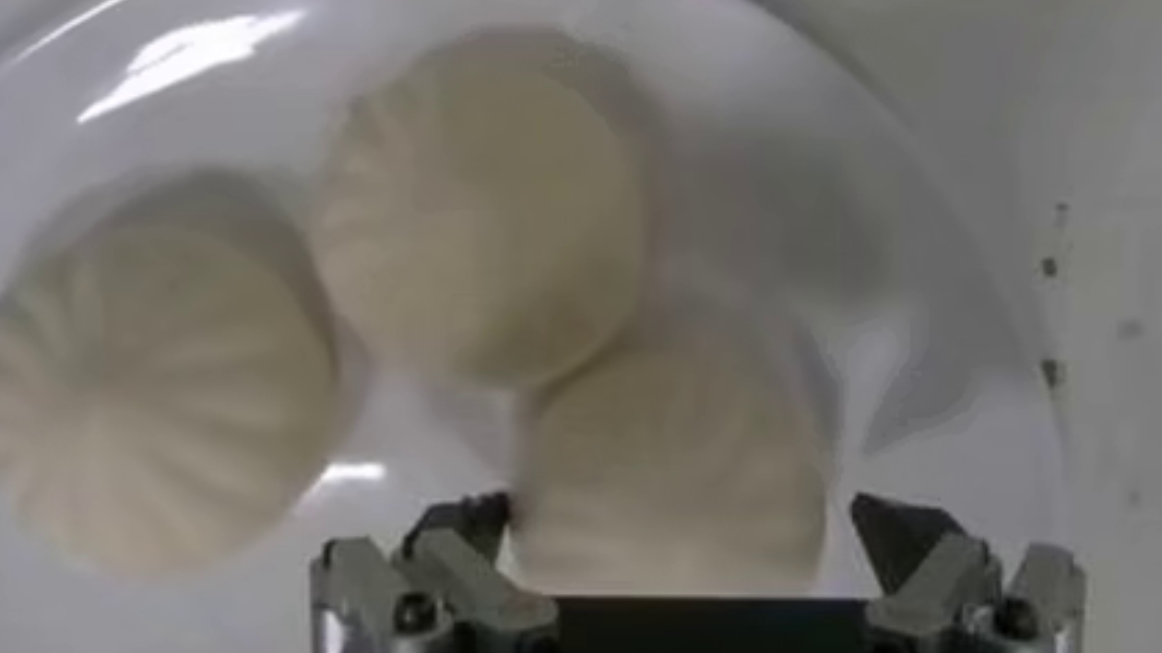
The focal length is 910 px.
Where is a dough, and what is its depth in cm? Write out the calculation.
Position in the image: (148, 391)
Opposite edges: (22, 273), (270, 522)
Apparent size = sqrt((270 - 22)^2 + (522 - 273)^2) = 351 px
True size: about 7.5 cm
Depth = focal length * true size / apparent size = 910 * 7.5 / 351 = 19.4 cm
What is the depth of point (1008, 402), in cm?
24.2
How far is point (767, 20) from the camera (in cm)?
22.8
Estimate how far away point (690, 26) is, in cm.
22.9
